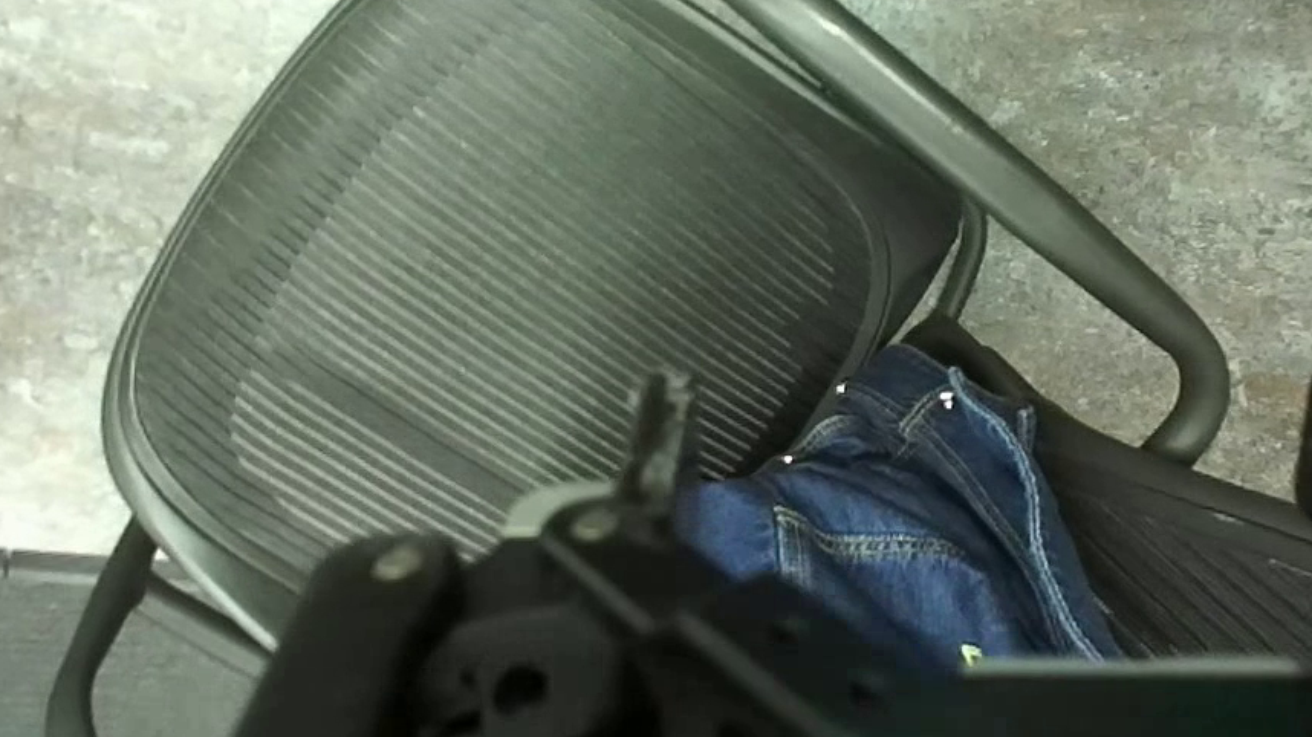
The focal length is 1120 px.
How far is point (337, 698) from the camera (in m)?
0.090
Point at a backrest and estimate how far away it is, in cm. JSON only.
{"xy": [539, 201], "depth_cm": 73.4}
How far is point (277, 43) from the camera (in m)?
1.080
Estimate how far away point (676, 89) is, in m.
0.723
